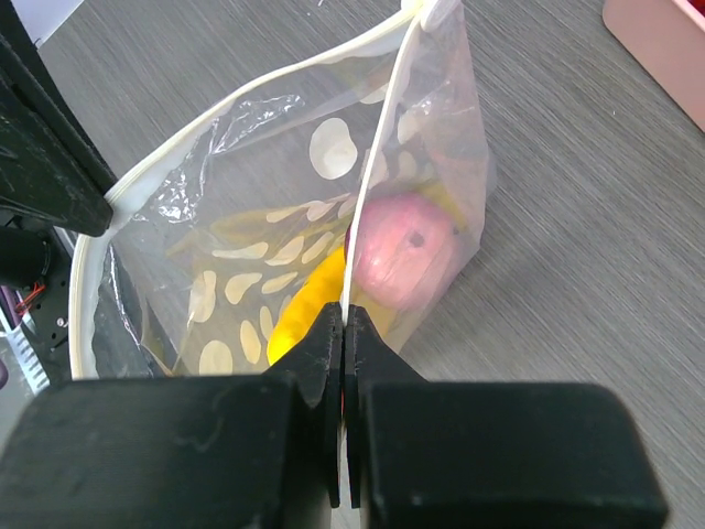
Give me the direct distance from pixel (4, 342) to the pink fruit located at (402, 248).
Answer: About 19.0 inches
Give me the direct distance from pixel (245, 410) to pixel (51, 322).
Answer: About 21.0 inches
Give me the direct distance from pixel (52, 169) to pixel (285, 38).
Answer: About 14.2 inches
Give me the direct distance from pixel (542, 97) to pixel (582, 87).
Answer: About 1.2 inches
Let me know the depth of the pink fruit located at (402, 248).
Answer: About 10.5 inches
From the camera's point of view, is pixel (285, 38) more than 10 inches away? Reply YES or NO.
Answer: YES
What distance separates pixel (4, 342) from the camera?
Answer: About 18.9 inches
Along the viewing direction, how far away is pixel (542, 97)?
Answer: About 14.2 inches
